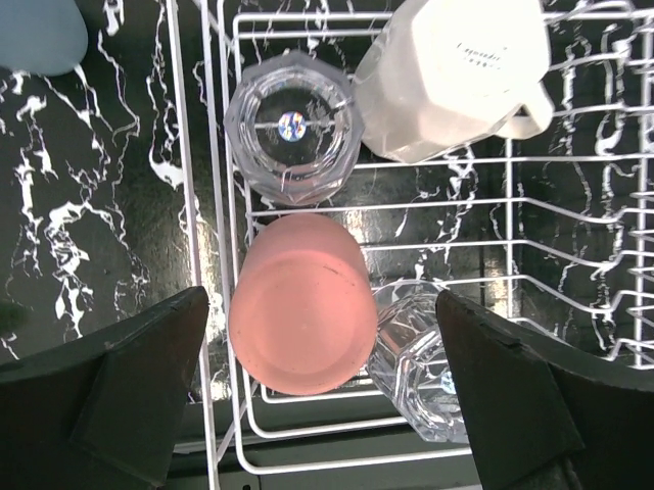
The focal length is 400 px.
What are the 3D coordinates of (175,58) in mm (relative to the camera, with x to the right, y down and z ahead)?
(-67, -83, 173)

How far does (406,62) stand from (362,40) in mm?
141

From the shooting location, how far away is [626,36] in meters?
0.315

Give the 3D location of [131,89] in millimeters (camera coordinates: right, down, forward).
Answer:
(-140, -114, 281)

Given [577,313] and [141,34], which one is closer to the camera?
[141,34]

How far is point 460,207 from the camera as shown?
1.024 ft

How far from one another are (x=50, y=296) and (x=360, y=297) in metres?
0.250

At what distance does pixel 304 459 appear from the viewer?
0.315m

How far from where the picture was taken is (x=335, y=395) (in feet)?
1.009

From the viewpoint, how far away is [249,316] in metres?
0.156

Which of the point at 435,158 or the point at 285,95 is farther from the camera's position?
the point at 435,158

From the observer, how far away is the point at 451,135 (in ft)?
0.625

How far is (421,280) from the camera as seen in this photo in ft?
1.031

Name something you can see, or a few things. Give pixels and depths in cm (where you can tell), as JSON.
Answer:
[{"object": "pink cup", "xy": [301, 317], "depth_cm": 15.8}, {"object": "fragile clear glass", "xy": [419, 368]}, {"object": "cream mug", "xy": [456, 71], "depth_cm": 16.7}]

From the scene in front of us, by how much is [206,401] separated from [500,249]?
0.806 feet

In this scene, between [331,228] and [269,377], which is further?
[331,228]

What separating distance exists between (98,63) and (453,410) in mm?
322

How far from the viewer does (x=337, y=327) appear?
0.522ft
